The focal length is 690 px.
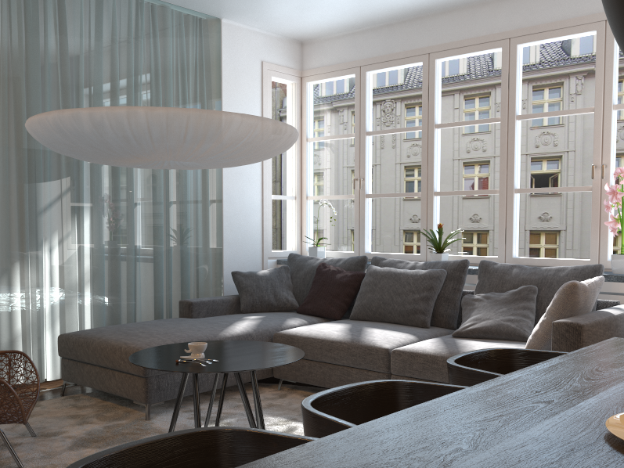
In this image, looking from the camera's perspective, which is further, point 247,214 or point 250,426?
point 247,214

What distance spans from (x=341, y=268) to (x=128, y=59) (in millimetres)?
2174

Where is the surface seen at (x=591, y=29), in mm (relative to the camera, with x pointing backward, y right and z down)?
(-4673, 1877, -1371)

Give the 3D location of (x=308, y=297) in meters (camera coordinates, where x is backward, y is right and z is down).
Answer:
(-5.24, -0.03, 0.49)

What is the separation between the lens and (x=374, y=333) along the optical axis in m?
4.31

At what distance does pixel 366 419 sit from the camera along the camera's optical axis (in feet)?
6.08

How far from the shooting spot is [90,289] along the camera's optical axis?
16.0 ft

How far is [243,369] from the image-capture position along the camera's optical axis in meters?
3.01

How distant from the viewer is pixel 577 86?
57769 mm

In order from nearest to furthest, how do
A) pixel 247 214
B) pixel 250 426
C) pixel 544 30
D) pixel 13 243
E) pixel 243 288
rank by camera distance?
pixel 250 426, pixel 13 243, pixel 544 30, pixel 243 288, pixel 247 214

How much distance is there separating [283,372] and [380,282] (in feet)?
3.14

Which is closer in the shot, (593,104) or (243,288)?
(243,288)

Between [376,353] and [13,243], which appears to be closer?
[376,353]

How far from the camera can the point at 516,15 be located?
5.05m

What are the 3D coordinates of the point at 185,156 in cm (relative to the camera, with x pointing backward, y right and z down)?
(-359, -65, -39)

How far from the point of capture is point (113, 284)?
502 cm

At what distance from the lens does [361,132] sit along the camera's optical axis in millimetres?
5993

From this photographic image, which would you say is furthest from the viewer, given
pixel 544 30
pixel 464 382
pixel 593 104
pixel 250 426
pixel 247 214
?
pixel 593 104

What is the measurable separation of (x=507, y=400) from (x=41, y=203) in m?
3.79

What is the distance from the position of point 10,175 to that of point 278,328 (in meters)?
1.97

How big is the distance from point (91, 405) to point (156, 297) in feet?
3.99

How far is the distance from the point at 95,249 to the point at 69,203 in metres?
0.37

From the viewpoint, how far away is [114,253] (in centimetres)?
503
